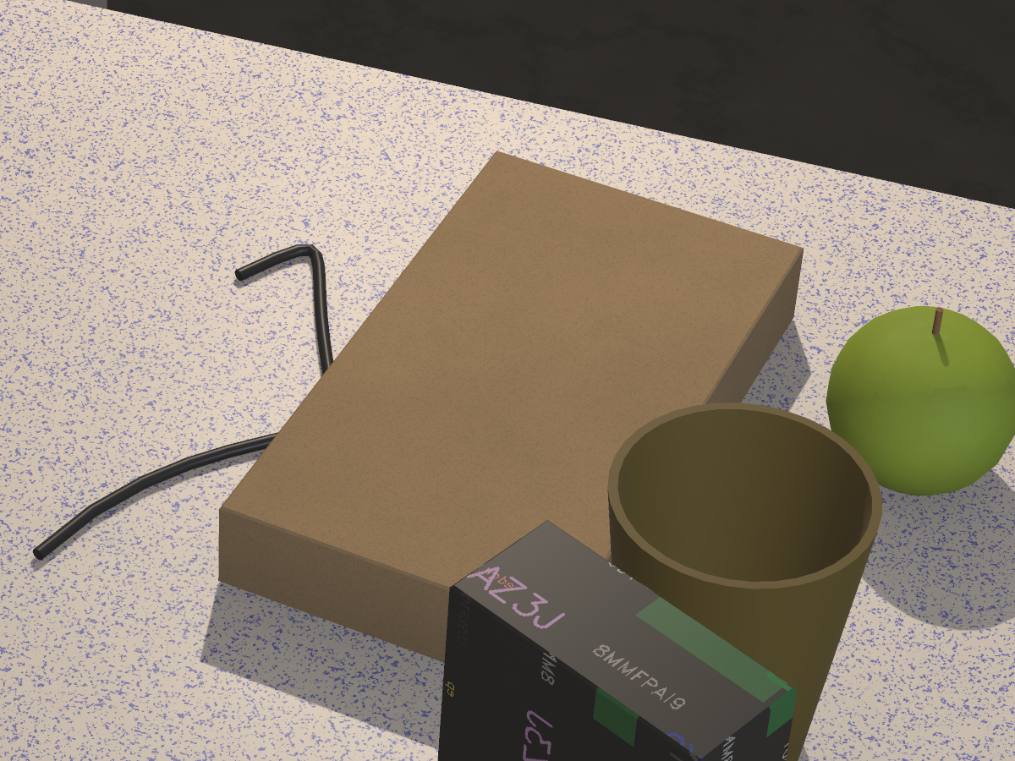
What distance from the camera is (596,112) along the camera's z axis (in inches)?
95.19

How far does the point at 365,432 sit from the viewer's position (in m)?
1.159

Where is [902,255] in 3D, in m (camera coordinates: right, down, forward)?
(0.148, -0.047, 1.304)

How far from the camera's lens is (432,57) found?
96.68 inches

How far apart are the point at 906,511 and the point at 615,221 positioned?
153 millimetres

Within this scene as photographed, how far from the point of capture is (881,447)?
1.170 meters

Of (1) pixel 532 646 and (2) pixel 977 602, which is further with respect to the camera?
(2) pixel 977 602

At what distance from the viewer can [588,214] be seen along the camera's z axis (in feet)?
4.120

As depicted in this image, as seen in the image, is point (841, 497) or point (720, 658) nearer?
point (720, 658)

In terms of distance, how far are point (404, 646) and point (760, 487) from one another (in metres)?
0.132

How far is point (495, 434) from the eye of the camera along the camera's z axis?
116.2cm

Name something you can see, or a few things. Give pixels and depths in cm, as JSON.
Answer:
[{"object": "box", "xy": [499, 395], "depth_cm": 117.7}]

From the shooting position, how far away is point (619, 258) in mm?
1238

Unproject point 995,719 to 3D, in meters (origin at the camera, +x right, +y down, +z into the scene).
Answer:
(0.157, 0.109, 1.123)

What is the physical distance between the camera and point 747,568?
1.101 metres

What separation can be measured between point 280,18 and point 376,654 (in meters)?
1.402

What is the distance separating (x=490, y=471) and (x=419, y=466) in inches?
0.91

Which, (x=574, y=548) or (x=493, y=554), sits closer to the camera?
(x=574, y=548)
